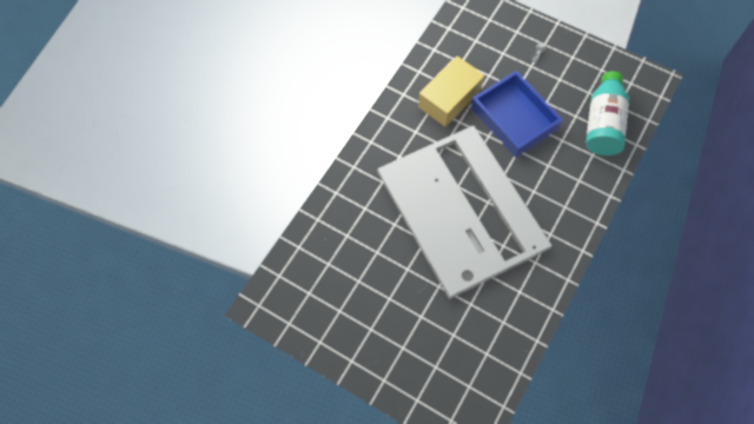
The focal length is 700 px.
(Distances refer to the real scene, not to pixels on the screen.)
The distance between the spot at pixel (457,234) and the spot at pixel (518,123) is 0.209 m.
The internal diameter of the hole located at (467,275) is 0.017 m.
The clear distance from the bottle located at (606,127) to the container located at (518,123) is 0.038 m.
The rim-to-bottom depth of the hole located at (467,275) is 0.011 m.
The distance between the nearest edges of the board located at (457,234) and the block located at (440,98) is 0.023 m.
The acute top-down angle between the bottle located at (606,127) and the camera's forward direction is 14 deg.
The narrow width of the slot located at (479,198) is 0.033 m.
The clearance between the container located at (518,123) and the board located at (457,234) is 0.021 m.
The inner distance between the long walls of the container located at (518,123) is 0.075 m.
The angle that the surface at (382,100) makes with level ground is 2 deg.
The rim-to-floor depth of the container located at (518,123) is 0.023 m.
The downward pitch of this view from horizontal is 66 deg.
